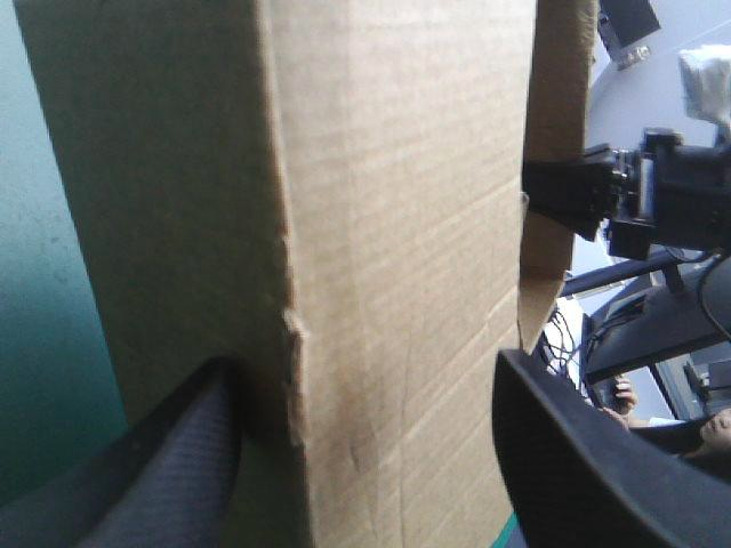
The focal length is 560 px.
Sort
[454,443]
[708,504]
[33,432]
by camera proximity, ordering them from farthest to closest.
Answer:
1. [33,432]
2. [454,443]
3. [708,504]

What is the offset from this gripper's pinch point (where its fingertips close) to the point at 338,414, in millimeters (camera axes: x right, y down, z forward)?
(-6, 5, 3)

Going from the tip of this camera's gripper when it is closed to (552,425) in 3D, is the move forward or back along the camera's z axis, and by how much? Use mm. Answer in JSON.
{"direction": "back", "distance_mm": 32}

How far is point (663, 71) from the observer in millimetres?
2401

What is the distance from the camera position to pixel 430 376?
0.158 m

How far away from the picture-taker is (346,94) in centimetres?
10.7

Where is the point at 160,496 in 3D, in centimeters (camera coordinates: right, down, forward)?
(-2.7, 3.4, 7.7)

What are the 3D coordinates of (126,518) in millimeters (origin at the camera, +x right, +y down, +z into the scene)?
(-27, 32, 66)

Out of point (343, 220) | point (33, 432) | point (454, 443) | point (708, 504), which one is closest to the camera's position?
point (708, 504)

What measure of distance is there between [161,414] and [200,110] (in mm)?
53

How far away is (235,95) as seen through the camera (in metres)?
0.095

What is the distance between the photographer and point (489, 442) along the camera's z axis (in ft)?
0.684

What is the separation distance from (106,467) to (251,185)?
48 millimetres

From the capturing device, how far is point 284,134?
0.095 m

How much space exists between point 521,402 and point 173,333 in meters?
0.081

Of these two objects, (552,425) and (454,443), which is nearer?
(552,425)

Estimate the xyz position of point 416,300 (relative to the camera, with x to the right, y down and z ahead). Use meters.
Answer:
(0.014, 0.014, 0.145)

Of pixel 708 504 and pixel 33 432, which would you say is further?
pixel 33 432

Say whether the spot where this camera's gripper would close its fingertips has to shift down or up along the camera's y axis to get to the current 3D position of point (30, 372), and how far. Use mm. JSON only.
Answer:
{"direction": "down", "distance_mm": 41}

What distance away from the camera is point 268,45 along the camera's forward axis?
8.9 centimetres

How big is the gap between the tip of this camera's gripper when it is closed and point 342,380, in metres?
0.006

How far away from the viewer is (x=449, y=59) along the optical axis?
138 mm

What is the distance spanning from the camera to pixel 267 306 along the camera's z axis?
0.106 m

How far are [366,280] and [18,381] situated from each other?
28.4 cm

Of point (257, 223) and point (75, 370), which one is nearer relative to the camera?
point (257, 223)

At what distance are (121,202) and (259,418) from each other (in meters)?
0.059

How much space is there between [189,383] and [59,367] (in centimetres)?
28.5
